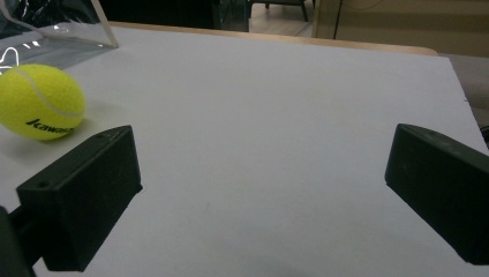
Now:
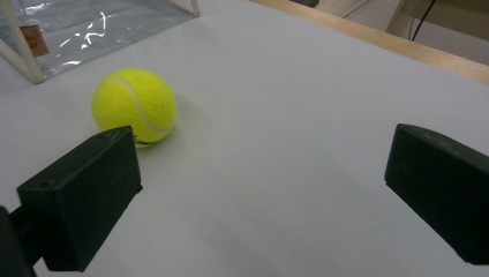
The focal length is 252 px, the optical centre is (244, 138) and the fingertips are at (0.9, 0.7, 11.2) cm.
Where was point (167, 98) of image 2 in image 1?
[70, 84]
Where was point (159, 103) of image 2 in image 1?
[60, 87]
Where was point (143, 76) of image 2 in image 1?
[41, 67]
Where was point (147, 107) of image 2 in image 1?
[45, 90]
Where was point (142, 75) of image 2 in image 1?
[40, 66]
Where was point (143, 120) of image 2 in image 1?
[43, 101]
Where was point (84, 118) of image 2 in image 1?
out of view
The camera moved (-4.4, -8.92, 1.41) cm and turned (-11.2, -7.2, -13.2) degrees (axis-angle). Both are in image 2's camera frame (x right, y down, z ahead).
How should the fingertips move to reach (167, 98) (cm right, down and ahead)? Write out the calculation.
Same point in image 1: (70, 84)
Lens distortion: small
Corrected for the turn = (70, 84) rotated by (11.2, 7.2, 13.2) degrees = (124, 0)
Disparity in y = 0 - 98 = -98 px
Pixels from centre = 0 - 138 = -138 px
Depth = (focal length * move down - pixels from centre * move ahead) / disparity = (252 * (-8.92) - (-138) * 1.41) / (-98) = (-2247.84 - (-194.58)) / (-98) = -2053.26 / (-98) = 21.0 cm
Right of the camera = (x - centre x) * depth / focal length = (167 - 244) * 21.0 / 252 = -6.4 cm
Down from the camera = (y - centre y) * depth / focal length = (98 - 138) * 21.0 / 252 = -3.3 cm
Offset = (right, down, depth) - fingertips = (-6.4, -3.3, 21.0) - (0.9, 0.7, 11.2) = (-7.3, -4.0, 9.8) cm
Would the fingertips close on that exact spot? no
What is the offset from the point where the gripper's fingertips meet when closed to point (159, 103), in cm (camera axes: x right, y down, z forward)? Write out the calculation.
Same point in image 1: (60, 87)
Lens distortion: small
Corrected for the turn = (60, 87) rotated by (11.2, 7.2, 13.2) degrees = (115, 1)
Disparity in y = 1 - 103 = -102 px
Pixels from centre = 1 - 138 = -137 px
Depth = (focal length * move down - pixels from centre * move ahead) / disparity = (252 * (-8.92) - (-137) * 1.41) / (-102) = (-2247.84 - (-193.17)) / (-102) = -2054.67 / (-102) = 20.1 cm
Right of the camera = (x - centre x) * depth / focal length = (159 - 244) * 20.1 / 252 = -6.8 cm
Down from the camera = (y - centre y) * depth / focal length = (103 - 138) * 20.1 / 252 = -2.8 cm
Offset = (right, down, depth) - fingertips = (-6.8, -2.8, 20.1) - (0.9, 0.7, 11.2) = (-7.7, -3.5, 8.9) cm
Would the fingertips close on that exact spot? no
